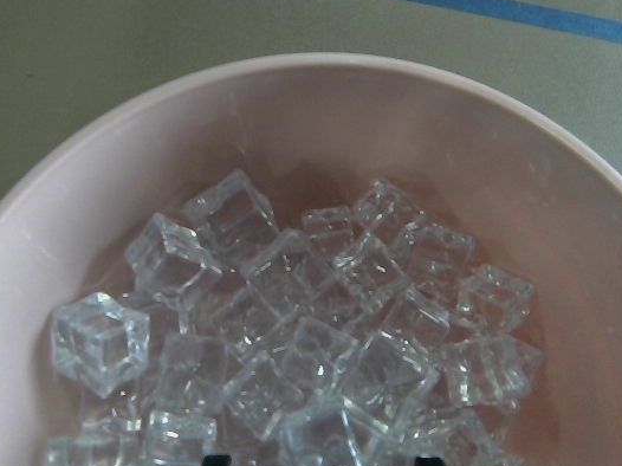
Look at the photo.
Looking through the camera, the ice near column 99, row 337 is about 0.177 m away.
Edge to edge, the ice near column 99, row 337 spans 0.034 m.
